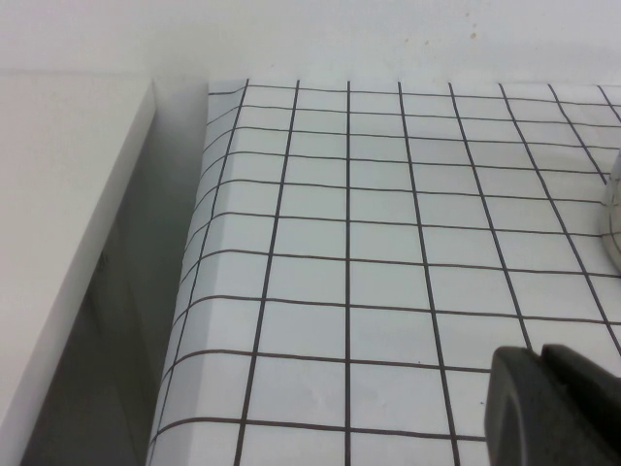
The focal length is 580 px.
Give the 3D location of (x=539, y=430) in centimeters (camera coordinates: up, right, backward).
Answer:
(-2.6, 3.2, -8.1)

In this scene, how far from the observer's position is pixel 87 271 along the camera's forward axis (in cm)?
35.2

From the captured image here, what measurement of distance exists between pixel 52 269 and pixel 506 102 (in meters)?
0.39

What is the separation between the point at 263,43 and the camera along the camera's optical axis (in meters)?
0.52

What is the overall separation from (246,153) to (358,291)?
0.16 meters

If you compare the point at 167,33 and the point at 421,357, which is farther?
the point at 167,33

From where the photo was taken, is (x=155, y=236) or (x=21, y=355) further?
(x=155, y=236)

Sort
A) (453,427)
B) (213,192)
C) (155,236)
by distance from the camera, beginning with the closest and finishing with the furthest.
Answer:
1. (453,427)
2. (213,192)
3. (155,236)

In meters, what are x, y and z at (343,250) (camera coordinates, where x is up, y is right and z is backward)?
(-0.006, 0.023, -0.355)

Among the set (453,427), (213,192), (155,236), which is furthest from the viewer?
(155,236)

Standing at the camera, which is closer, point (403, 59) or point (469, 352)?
point (469, 352)

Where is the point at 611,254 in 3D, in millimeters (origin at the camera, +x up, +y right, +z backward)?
(-8, 184, -357)

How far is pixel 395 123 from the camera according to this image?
477mm

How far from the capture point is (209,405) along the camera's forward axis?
0.27 metres

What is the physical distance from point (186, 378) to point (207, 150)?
0.22 m

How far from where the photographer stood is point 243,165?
16.59 inches

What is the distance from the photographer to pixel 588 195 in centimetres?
41.1

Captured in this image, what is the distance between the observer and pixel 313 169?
42.1 centimetres

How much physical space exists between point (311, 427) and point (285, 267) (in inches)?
4.12

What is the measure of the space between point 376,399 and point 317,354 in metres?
0.04

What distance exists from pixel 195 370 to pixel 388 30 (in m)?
0.35

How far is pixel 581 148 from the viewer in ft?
1.51

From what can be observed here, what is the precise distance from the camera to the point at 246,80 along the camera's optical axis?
0.53m
